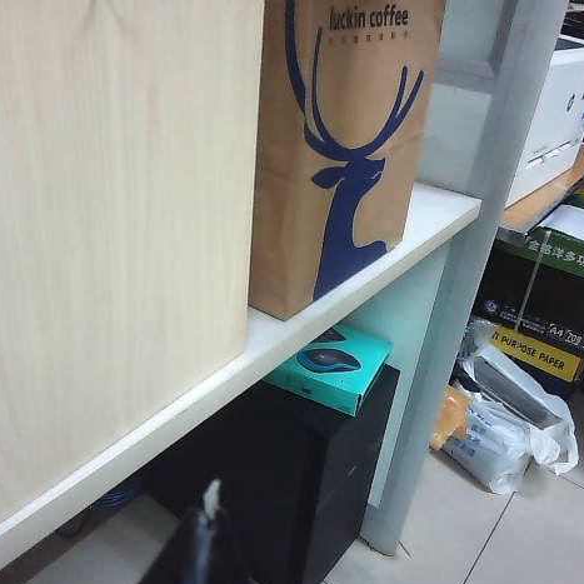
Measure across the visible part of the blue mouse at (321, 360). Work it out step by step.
True size ≈ 9.1 cm
Edge pixels: (298, 360), (357, 360)
Apparent size = 357 - 298 = 59 px
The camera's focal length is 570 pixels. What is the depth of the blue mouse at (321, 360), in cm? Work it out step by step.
Distance = focal length × true size / apparent size = 570 × 9.1 / 59 = 87.9 cm
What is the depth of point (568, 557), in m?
1.178
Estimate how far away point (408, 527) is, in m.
1.210
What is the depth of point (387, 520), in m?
1.103
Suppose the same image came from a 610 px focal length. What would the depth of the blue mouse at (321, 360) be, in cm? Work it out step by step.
Distance = focal length × true size / apparent size = 610 × 9.1 / 59 = 94.1 cm
